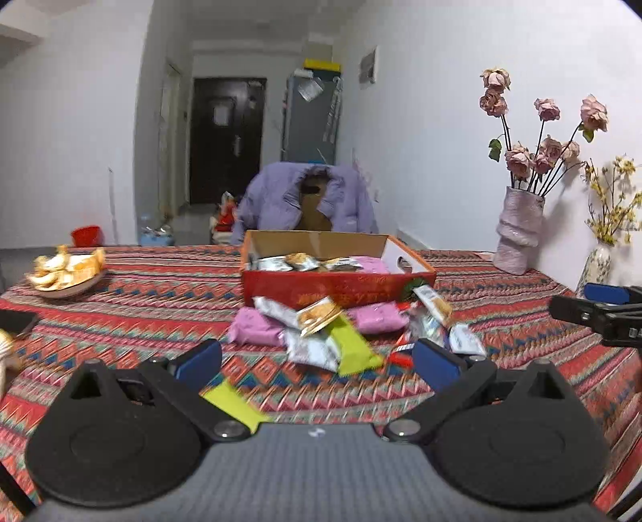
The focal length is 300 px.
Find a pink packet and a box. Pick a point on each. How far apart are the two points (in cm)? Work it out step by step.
Pink packet: at (380, 318), depth ≈ 40.3 cm
Box: at (293, 288), depth ≈ 45.4 cm
Gap in the image plane ≈ 12.9 cm
Depth gap = 45.4 - 40.3 = 5.1 cm
Distance = √(gap in the image plane² + depth gap²) = √(12.9² + 5.1²) = 13.9 cm
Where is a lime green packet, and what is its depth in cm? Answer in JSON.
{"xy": [357, 357], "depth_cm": 35.3}
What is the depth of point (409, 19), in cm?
132.9
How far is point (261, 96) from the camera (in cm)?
412.6
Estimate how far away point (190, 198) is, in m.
4.520
